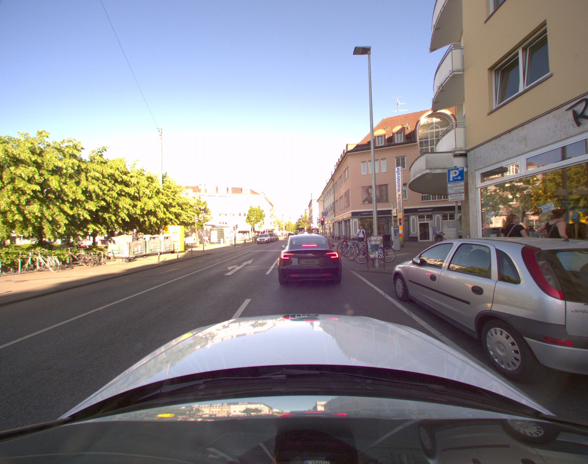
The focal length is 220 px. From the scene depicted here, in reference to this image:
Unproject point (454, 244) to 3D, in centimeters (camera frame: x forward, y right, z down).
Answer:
(329, 233, 21)

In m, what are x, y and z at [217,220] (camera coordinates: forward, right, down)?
(79.25, -29.02, -3.77)

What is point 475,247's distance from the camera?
9.78ft

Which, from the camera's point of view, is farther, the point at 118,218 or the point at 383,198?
the point at 383,198

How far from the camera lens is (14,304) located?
19.1 feet

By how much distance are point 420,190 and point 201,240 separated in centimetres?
3804

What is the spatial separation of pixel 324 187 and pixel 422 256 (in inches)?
1767

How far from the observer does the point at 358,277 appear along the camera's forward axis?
719 cm

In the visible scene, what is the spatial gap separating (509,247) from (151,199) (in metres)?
19.9

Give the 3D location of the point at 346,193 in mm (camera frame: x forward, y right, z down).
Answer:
(29839, 6574, -4951)

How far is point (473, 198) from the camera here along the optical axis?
834 cm

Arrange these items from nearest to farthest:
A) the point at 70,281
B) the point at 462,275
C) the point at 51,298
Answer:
the point at 462,275
the point at 51,298
the point at 70,281

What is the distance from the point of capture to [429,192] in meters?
13.7

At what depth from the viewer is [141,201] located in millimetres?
16189

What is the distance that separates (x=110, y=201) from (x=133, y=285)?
9113 mm

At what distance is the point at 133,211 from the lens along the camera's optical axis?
14.9m

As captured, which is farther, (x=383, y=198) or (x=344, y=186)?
(x=344, y=186)

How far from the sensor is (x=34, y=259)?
10.4 m

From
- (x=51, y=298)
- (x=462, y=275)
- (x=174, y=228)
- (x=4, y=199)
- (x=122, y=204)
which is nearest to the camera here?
(x=462, y=275)

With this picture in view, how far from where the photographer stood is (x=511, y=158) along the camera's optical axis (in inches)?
272

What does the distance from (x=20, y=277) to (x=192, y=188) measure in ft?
254

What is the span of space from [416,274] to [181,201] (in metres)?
22.0

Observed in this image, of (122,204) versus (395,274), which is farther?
(122,204)
